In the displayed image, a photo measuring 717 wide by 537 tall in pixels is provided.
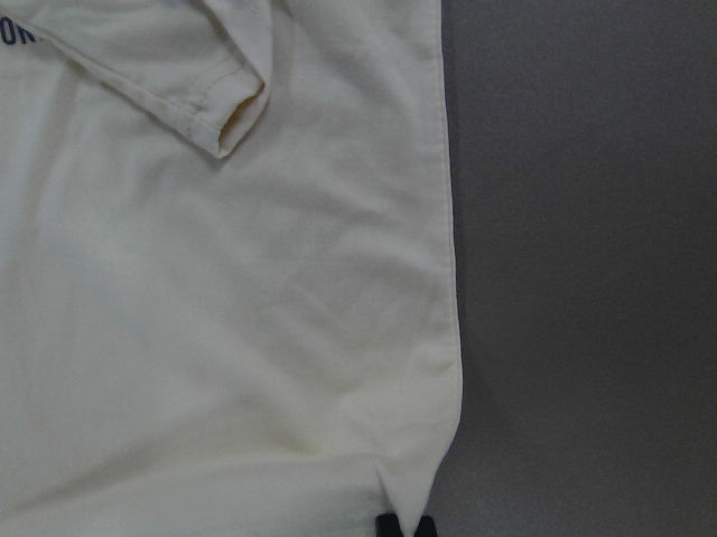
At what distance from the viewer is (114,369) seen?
209 mm

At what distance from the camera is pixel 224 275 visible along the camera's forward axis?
0.204 meters

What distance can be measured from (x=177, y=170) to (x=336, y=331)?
88 millimetres

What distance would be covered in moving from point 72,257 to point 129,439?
0.077 meters

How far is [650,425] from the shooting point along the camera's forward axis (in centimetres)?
19.8

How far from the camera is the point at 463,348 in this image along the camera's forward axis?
0.661ft

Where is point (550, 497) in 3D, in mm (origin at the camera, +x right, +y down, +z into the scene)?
(75, 91, 203)

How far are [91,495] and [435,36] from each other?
22.7 centimetres

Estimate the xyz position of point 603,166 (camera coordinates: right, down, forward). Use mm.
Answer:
(91, -38, 193)

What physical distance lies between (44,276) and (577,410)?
0.713 feet

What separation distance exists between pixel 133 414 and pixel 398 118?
15.8 centimetres

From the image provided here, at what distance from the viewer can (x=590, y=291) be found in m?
0.197

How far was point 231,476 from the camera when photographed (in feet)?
0.655

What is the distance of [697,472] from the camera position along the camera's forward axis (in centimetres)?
19.8

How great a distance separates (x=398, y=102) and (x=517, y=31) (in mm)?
51

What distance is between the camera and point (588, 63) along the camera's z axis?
0.625 ft

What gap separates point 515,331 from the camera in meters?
0.200

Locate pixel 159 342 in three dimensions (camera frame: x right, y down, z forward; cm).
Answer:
(-8.0, 3.0, 20.7)
